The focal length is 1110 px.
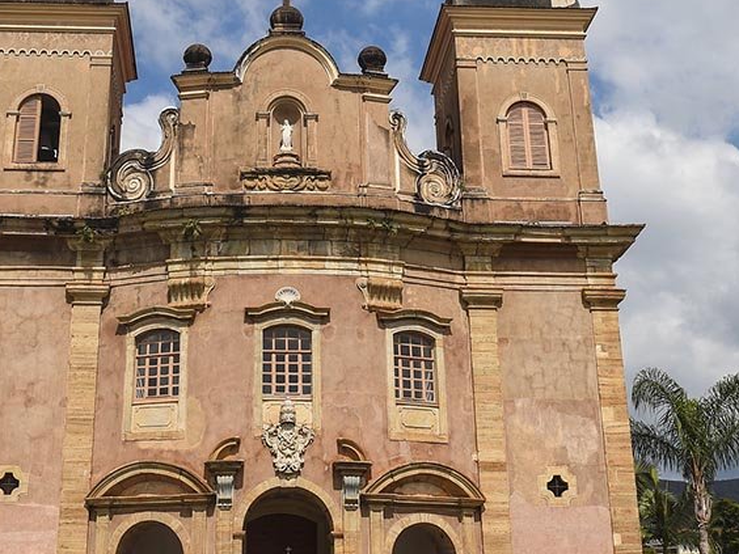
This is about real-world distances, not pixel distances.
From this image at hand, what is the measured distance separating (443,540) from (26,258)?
1139 centimetres

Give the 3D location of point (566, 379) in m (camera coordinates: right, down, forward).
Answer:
(4.50, 2.34, 25.90)

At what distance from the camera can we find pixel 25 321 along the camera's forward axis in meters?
24.9

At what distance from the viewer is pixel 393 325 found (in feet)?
81.8

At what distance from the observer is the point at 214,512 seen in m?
23.0

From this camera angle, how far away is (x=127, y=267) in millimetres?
25267

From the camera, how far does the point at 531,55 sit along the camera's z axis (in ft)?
93.8

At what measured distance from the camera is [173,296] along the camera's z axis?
24.6 m

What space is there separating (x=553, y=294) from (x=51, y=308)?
11696mm

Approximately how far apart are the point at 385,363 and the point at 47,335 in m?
7.69

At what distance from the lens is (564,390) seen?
25.8m

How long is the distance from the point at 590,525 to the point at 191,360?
30.9 ft

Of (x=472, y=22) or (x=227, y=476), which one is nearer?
(x=227, y=476)

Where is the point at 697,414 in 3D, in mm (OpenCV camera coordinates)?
(8905, 3743, 31088)

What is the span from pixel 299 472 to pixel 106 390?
188 inches

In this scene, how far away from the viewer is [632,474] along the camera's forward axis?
25.2 meters

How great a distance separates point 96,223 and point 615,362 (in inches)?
486

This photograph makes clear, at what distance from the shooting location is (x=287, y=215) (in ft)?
80.9

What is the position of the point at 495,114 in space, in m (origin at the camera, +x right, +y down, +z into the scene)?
(3.13, -4.04, 27.92)

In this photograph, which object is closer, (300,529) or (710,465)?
(300,529)
